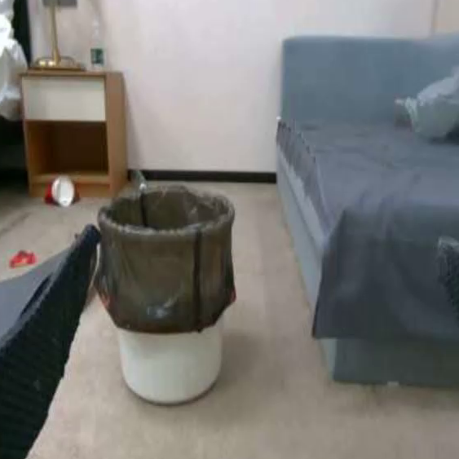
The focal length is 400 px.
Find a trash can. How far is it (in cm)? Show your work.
Location: (165, 285)
Opposite edges: (100, 295), (234, 294)
Size in the image = √((234 − 100)² + (295 − 294)²) = 134 px
Real size ≈ 23.2 cm
Depth = focal length × real size / size in the image = 400 × 23.2 / 134 = 69.3 cm
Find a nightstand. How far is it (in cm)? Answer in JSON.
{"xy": [72, 110], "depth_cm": 167.3}
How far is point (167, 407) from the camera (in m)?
0.70
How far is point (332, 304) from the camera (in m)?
0.66
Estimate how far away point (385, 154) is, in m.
1.01
